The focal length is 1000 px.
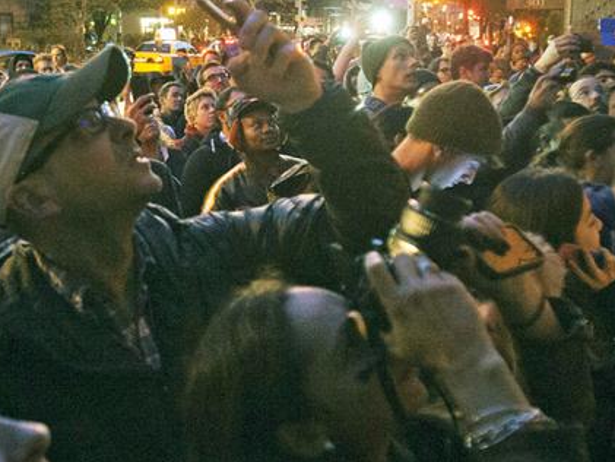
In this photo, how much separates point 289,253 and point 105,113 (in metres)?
0.59

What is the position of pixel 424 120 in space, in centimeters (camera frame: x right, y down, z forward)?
(41, -40, 366)

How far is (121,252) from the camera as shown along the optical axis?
2348 millimetres

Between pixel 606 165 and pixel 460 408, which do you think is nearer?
pixel 460 408

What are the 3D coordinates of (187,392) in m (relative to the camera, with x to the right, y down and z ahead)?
(-0.20, 0.27, 1.66)

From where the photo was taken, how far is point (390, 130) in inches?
227

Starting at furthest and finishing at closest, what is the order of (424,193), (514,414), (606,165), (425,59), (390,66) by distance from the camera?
(425,59), (390,66), (606,165), (424,193), (514,414)

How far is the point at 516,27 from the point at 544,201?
39.2m

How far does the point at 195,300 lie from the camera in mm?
2400

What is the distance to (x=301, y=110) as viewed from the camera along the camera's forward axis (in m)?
2.40

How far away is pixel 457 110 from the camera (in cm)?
365

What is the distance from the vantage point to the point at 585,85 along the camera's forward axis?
848 cm

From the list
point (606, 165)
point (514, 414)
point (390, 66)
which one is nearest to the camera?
point (514, 414)

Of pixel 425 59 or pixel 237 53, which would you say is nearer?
pixel 237 53

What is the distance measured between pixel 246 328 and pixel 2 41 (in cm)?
5285

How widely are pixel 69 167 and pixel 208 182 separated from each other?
12.8 ft

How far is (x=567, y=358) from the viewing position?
2.34 m

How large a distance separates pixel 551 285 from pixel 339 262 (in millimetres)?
528

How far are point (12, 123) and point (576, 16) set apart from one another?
99.9ft

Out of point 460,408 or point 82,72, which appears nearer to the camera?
point 460,408

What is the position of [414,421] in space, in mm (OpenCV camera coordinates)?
(187, 341, 1810)

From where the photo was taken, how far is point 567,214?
3.11 meters

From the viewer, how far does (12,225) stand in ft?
7.57
